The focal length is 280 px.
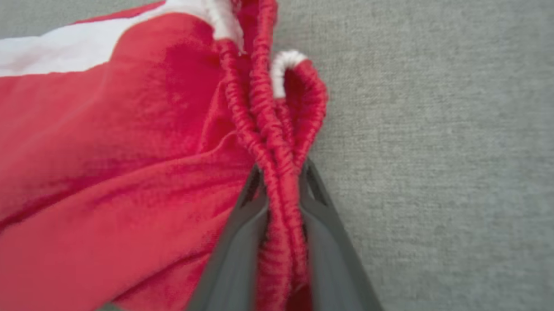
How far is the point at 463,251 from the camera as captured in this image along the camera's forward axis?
8.7 cm

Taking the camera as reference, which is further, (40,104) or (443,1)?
(40,104)

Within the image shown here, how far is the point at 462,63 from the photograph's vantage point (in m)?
0.105

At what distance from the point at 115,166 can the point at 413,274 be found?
11.5 cm

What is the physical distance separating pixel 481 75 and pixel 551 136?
0.030m

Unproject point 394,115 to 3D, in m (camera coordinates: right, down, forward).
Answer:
(0.045, -0.015, 0.105)

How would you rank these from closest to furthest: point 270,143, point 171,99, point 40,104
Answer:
point 270,143 → point 171,99 → point 40,104

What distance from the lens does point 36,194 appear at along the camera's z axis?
0.114m

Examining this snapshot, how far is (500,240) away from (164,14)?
0.450ft

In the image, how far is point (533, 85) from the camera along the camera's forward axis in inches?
3.76

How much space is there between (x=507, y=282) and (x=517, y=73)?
0.236 ft

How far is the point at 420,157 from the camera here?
0.098 metres

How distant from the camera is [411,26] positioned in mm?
115

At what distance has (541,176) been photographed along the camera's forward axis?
0.285 ft

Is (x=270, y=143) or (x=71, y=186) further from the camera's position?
(x=71, y=186)

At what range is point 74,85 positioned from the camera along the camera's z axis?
13.8 centimetres

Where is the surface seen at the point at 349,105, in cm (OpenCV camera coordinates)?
(2.9, -2.0, 11.1)

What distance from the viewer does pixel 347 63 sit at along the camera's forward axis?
117mm

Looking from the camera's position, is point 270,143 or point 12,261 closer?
point 270,143

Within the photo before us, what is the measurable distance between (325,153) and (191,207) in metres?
0.055

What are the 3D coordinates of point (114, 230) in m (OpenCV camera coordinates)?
(-0.064, 0.030, 0.109)

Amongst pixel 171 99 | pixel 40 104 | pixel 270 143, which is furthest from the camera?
pixel 40 104

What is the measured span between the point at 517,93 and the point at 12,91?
0.822 feet
